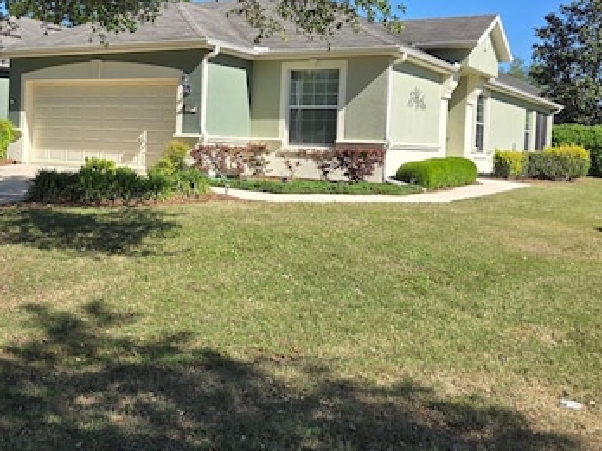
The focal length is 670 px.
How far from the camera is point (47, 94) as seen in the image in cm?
1750

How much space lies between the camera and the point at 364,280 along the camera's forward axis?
701cm

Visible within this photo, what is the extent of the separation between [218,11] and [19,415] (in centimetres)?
1690

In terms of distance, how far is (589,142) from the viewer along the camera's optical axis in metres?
27.0

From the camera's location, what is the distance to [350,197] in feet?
44.5

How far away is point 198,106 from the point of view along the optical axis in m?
15.3

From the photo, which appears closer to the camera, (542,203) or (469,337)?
(469,337)

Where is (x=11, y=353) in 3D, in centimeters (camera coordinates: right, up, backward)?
(-204, -90, -461)

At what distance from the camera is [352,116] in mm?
16051

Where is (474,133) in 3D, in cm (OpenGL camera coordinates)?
(554, 300, -2222)

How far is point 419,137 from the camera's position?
58.7ft

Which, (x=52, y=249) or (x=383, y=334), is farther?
(x=52, y=249)

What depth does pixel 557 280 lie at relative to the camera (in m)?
7.49

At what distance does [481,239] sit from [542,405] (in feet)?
17.6

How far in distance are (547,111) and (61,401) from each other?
2961 cm

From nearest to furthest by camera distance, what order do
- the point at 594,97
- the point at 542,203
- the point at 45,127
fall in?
the point at 542,203 < the point at 45,127 < the point at 594,97

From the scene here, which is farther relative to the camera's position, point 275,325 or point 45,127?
point 45,127

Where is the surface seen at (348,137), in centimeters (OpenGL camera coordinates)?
(111, 213, -1614)

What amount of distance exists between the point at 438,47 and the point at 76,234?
13.6 metres

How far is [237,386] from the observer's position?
430 cm

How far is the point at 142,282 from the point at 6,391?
2.66 m

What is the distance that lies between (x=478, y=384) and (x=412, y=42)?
53.2 ft

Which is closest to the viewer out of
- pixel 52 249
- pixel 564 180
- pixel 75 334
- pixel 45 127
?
pixel 75 334
